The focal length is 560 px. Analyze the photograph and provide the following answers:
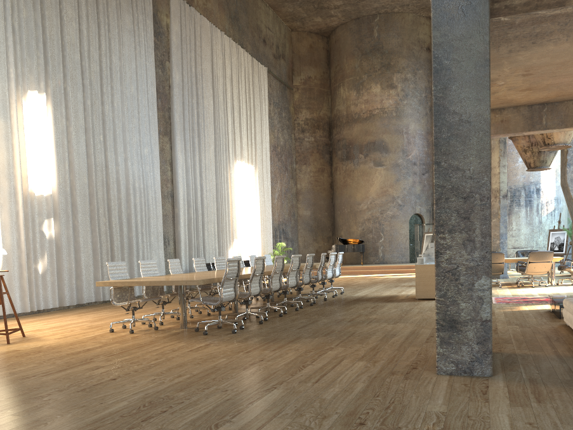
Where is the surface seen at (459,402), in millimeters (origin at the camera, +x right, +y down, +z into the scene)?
(1207, 1296, 3755)

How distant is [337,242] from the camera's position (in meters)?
27.8

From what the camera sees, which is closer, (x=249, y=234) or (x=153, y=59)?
(x=153, y=59)

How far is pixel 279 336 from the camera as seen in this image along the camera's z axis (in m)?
6.99

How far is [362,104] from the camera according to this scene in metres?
26.7

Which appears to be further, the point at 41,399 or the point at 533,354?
the point at 533,354

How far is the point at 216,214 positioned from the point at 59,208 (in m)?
7.57

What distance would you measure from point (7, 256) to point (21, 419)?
7566mm

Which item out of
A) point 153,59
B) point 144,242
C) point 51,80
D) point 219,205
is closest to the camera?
point 51,80

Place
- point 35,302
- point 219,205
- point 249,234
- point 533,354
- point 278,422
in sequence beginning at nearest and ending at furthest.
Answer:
point 278,422
point 533,354
point 35,302
point 219,205
point 249,234

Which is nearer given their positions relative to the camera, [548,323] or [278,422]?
[278,422]

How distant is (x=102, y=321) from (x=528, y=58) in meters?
7.96

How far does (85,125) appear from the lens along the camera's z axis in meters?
12.9

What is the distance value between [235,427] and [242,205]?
17.6 meters

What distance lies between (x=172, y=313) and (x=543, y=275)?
14.1 m

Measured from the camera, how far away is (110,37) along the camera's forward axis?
46.0ft

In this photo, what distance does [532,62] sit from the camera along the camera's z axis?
9.04 meters

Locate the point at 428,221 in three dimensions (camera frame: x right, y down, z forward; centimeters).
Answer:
(663, 32, 2644)

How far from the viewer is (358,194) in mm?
26569

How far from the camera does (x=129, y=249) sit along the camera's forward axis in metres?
14.0

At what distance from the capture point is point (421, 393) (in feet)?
13.2

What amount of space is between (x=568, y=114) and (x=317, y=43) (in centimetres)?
1870

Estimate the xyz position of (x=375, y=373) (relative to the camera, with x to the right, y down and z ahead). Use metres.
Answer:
(0.78, 1.38, 4.75)
